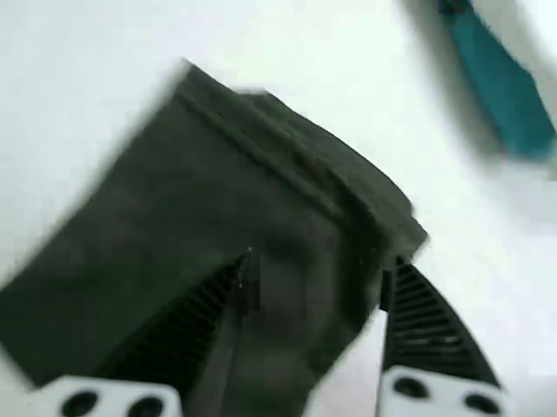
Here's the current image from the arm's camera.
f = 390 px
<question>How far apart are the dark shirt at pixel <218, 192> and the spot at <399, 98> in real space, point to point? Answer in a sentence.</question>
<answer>A straight line from the dark shirt at pixel <218, 192> to the spot at <399, 98> would be 3.8 inches long.</answer>
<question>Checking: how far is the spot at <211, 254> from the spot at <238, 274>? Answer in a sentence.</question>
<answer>The spot at <238, 274> lies at a distance from the spot at <211, 254> of about 2.9 inches.</answer>
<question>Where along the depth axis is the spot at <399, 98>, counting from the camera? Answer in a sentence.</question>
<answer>From the lens, the spot at <399, 98> is about 7.4 inches away.</answer>
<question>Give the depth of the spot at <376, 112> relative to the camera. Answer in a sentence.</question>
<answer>The camera's distance to the spot at <376, 112> comes out to 7.4 inches.</answer>
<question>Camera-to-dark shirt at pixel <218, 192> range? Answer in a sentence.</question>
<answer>Measured from the camera, the dark shirt at pixel <218, 192> is 7.5 inches away.</answer>
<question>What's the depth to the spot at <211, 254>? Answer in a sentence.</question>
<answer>The spot at <211, 254> lies at roughly 7.4 inches from the camera.</answer>
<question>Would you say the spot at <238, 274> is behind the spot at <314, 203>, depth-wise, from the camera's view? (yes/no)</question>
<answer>no</answer>
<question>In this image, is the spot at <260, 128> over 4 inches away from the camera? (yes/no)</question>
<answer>yes</answer>
